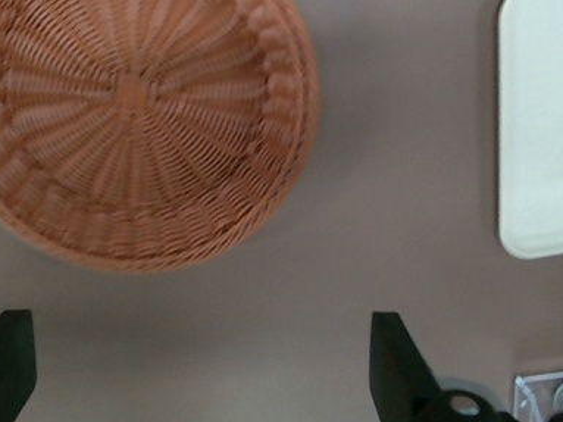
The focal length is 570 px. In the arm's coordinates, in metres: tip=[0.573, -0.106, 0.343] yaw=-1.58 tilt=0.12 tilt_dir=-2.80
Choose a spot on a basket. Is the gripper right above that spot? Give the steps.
Basket: pixel (127, 84)
Going straight down, the gripper lands at: (215, 91)
Error right in the picture ≈ -0.074 m
Error up in the picture ≈ 0.007 m
Picture right, in the arm's axes = (cos(yaw), sin(yaw)) = (cos(-1.58), sin(-1.58)) = (-0.009, -1.000)
Picture up, in the arm's axes = (-sin(yaw), cos(yaw)) = (1.000, -0.009)
Move = error right × picture right + error up × picture up = -0.074 × (-0.009, -1.000) + 0.007 × (1.000, -0.009) = (0.008, 0.074) m
Goal = tip + move = (0.573, -0.106) + (0.008, 0.074) = (0.581, -0.032) m
Distance to move = √(0.008² + 0.074²) = 0.074 m
Lined up (within 0.02 m)? 0.074 ≥ 0.02, so no
